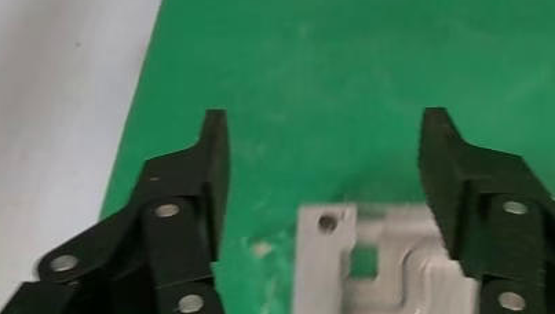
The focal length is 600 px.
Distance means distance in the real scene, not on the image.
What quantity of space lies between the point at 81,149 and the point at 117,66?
0.269 feet

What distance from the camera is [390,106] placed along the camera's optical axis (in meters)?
0.304

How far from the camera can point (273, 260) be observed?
29.1 centimetres

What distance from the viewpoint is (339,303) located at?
271 millimetres

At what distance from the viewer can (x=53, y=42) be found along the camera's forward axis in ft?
1.849

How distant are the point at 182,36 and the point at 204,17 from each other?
1.8 centimetres

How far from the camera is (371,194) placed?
291 mm

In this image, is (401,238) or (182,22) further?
(182,22)

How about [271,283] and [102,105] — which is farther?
[102,105]

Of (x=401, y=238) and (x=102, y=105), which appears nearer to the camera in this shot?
(x=401, y=238)

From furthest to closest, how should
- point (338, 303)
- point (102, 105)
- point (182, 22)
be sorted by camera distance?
point (102, 105) → point (182, 22) → point (338, 303)

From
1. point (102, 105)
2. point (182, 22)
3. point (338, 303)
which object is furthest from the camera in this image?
point (102, 105)

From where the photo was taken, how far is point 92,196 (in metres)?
0.492

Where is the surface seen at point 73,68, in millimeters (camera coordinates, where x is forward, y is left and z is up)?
(547, 187, 82)

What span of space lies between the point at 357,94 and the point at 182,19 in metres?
0.119

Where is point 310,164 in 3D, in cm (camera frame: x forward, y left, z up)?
(30.4, -1.7, -0.3)

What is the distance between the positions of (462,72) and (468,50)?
0.014m

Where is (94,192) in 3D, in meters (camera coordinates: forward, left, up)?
(0.493, 0.149, -0.028)

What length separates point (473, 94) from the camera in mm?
296

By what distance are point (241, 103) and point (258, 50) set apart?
0.112ft

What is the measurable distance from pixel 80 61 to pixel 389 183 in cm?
36.4

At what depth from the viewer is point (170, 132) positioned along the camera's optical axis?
33.0 cm

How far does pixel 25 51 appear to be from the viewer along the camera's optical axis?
566mm
